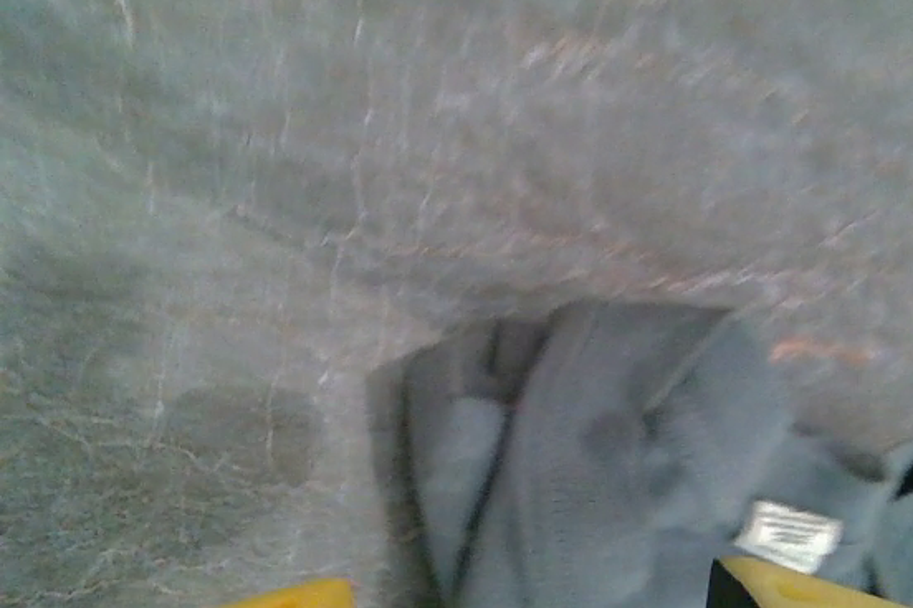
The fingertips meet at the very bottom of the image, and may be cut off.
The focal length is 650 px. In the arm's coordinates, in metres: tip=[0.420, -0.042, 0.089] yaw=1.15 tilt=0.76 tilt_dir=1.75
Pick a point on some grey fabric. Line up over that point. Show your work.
Grey fabric: pixel (597, 448)
Spot straight below the gripper: (337, 489)
Gap right in the picture ~ 0.051 m
Gap up in the picture ~ 0.009 m
Picture right, in the arm's axes = (cos(yaw), sin(yaw)) = (cos(1.15), sin(1.15)) = (0.408, 0.913)
Picture up, in the arm's axes = (-sin(yaw), cos(yaw)) = (-0.913, 0.408)
Move = gap right * picture right + gap up * picture up = 0.051 * (0.408, 0.913) + 0.009 * (-0.913, 0.408) = (0.013, 0.050) m
New position = tip + move = (0.420, -0.042) + (0.013, 0.050) = (0.433, 0.008) m
Length of the move = sqrt(0.013**2 + 0.050**2) = 0.052 m
Lined up before moving (within 0.02 m)? 0.052 >= 0.02, so no
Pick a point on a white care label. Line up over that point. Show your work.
White care label: pixel (796, 539)
Spot straight below the gripper: (337, 489)
Gap right in the picture ~ 0.118 m
Gap up in the picture ~ -0.025 m
Picture right, in the arm's axes = (cos(yaw), sin(yaw)) = (cos(1.15), sin(1.15)) = (0.408, 0.913)
Picture up, in the arm's axes = (-sin(yaw), cos(yaw)) = (-0.913, 0.408)
Move = gap right * picture right + gap up * picture up = 0.118 * (0.408, 0.913) + (-0.025) * (-0.913, 0.408) = (0.071, 0.098) m
New position = tip + move = (0.420, -0.042) + (0.071, 0.098) = (0.491, 0.056) m
Length of the move = sqrt(0.071**2 + 0.098**2) = 0.121 m
Lined up before moving (within 0.02 m)? 0.121 >= 0.02, so no
